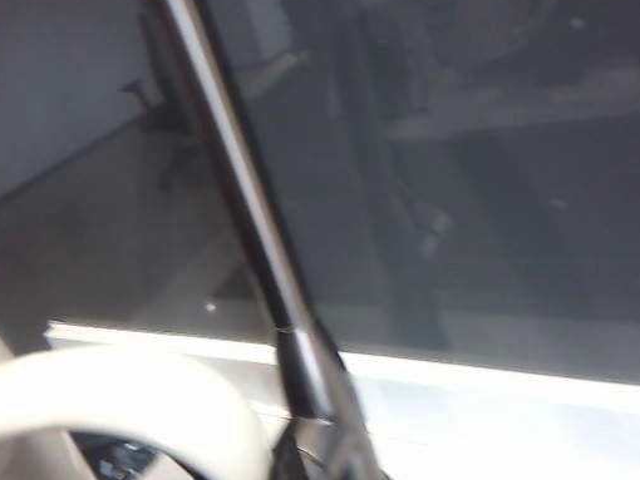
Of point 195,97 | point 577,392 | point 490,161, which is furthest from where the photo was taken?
point 577,392

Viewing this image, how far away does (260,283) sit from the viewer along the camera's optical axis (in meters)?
0.281

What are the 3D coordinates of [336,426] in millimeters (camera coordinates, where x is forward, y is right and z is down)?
(308, 9, 101)

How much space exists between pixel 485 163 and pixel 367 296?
0.382ft

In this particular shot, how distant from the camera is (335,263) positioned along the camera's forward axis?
353 mm

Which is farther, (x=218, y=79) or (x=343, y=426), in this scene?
(x=343, y=426)

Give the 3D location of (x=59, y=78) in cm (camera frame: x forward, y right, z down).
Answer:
(36.6, -16.7, -10.4)

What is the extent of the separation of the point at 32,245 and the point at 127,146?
16.4 cm

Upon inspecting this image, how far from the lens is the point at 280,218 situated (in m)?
0.277

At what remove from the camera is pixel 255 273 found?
279 mm

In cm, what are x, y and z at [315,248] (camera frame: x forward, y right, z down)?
(35.3, -0.3, 0.5)

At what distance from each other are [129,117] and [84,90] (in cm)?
3.5

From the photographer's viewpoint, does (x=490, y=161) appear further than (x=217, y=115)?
Yes

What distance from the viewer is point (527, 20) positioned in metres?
0.245

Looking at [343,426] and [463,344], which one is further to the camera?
[463,344]

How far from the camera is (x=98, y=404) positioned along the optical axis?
0.239 feet

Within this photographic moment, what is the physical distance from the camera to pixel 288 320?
0.952ft

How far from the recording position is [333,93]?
0.970 ft

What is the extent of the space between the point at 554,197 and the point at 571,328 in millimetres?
82

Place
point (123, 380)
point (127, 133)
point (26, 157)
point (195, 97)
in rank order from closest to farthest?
1. point (123, 380)
2. point (195, 97)
3. point (127, 133)
4. point (26, 157)

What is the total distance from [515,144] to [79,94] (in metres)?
0.268

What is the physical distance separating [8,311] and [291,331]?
0.378 metres

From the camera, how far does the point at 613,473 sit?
32.6 cm
